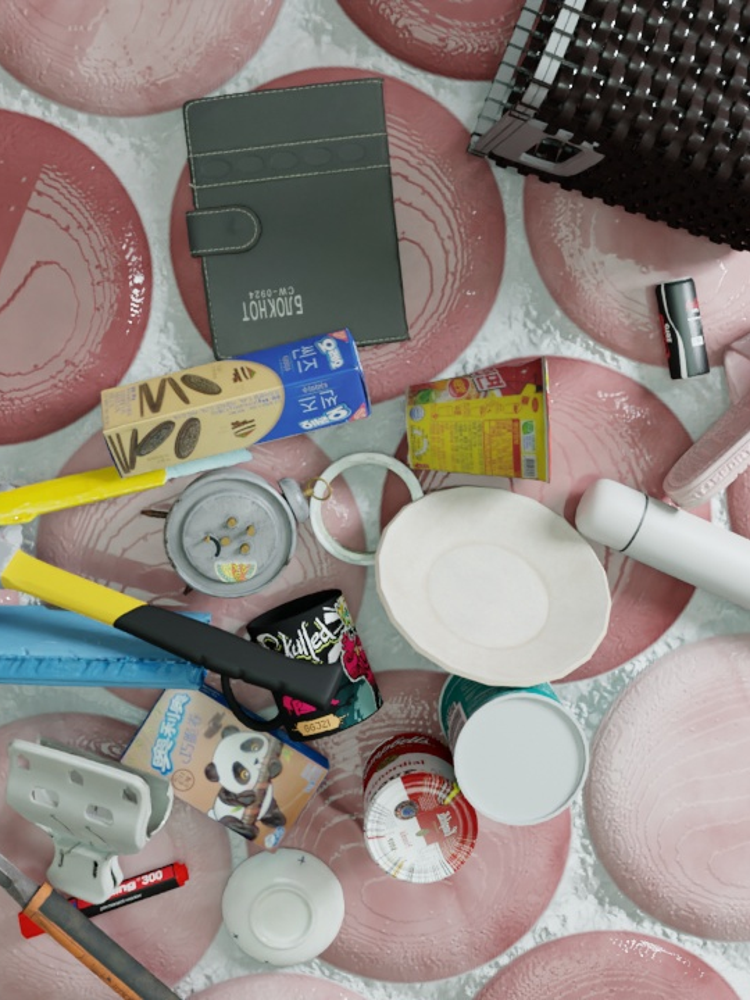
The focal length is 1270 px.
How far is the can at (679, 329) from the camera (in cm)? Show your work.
Opposite edges: (673, 280), (691, 378)
Real size ≈ 8.0 cm
Apparent size = √((691 - 673)² + (378 - 280)²) = 100 px
Distance = focal length · real size / apparent size = 1270 · 8.0 / 100 = 101.6 cm
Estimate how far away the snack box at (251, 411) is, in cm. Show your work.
Opposite edges: (104, 438), (363, 373)
Real size ≈ 21.0 cm
Apparent size = √((363 - 104)² + (438 - 373)²) = 267 px
Distance = focal length · real size / apparent size = 1270 · 21.0 / 267 = 99.9 cm
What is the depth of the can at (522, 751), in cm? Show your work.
Opposite edges: (446, 744), (587, 744)
Real size ≈ 11.1 cm
Apparent size = 587 - 446 = 141 px
Distance = focal length · real size / apparent size = 1270 · 11.1 / 141 = 100.0 cm
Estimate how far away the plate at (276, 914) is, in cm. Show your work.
Opposite edges: (221, 907), (345, 907)
Real size ≈ 10.4 cm
Apparent size = 345 - 221 = 124 px
Distance = focal length · real size / apparent size = 1270 · 10.4 / 124 = 106.5 cm
